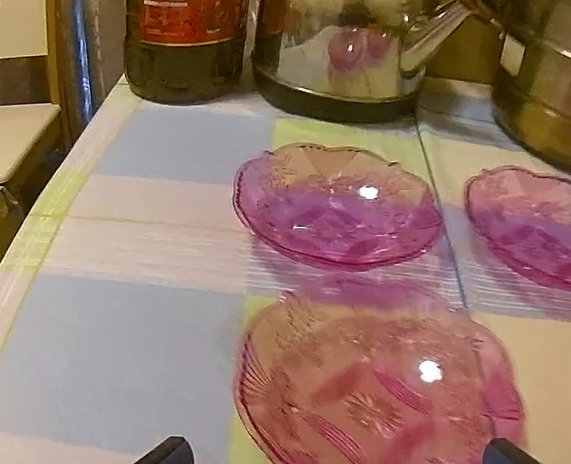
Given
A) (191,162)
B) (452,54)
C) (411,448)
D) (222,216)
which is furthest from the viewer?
(452,54)

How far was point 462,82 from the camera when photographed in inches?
31.76

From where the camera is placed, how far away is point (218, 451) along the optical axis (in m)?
0.313

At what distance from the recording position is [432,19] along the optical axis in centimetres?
56.0

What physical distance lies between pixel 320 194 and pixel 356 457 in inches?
10.98

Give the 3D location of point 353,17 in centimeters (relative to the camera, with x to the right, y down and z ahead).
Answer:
(7.2, -24.9, 59.7)

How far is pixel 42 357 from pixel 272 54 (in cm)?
44.6

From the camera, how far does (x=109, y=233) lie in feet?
1.540

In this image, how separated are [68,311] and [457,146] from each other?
0.475 meters

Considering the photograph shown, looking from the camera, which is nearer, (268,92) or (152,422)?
(152,422)

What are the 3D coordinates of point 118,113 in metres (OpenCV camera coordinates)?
(-0.205, -0.150, 0.647)

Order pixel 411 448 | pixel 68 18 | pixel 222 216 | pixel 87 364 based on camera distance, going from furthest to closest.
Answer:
pixel 68 18, pixel 222 216, pixel 87 364, pixel 411 448

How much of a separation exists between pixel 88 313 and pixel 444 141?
45.7cm

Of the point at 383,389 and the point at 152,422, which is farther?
the point at 383,389

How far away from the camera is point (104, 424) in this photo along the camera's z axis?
320mm

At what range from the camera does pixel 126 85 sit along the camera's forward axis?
2.330ft

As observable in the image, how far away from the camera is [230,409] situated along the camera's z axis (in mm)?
338

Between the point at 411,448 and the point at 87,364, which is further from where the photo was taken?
the point at 87,364

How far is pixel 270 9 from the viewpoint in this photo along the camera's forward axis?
0.624 meters

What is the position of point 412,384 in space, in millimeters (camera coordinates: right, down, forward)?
(87, 104, 361)

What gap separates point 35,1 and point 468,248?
1.311 metres

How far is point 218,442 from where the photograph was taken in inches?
12.53

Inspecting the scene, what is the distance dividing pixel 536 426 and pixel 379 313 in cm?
13.9
